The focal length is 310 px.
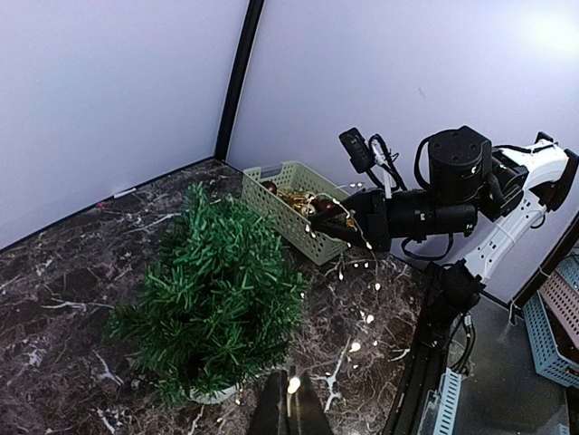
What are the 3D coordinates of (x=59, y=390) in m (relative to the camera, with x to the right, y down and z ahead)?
(-0.298, 0.228, 0.296)

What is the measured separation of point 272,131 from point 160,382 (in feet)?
2.517

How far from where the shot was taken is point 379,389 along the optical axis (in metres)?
0.440

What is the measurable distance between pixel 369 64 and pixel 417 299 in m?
0.567

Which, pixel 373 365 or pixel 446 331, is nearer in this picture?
pixel 373 365

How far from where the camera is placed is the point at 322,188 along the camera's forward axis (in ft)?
2.741

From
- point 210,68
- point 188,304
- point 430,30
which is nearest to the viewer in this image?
point 188,304

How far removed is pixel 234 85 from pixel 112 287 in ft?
2.191

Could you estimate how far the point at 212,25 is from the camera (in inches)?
26.51

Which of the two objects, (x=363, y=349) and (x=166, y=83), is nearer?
(x=363, y=349)

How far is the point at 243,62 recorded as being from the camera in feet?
2.717

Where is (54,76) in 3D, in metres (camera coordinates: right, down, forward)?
(-0.404, -0.252, 0.409)

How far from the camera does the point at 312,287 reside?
23.54 inches

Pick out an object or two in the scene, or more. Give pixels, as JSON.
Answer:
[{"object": "fairy-light string", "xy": [368, 318]}]

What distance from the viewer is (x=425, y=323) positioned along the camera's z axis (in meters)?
0.578

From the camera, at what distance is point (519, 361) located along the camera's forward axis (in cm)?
53.8

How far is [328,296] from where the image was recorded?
1.935ft

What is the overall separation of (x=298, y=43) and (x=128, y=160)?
1.751 ft
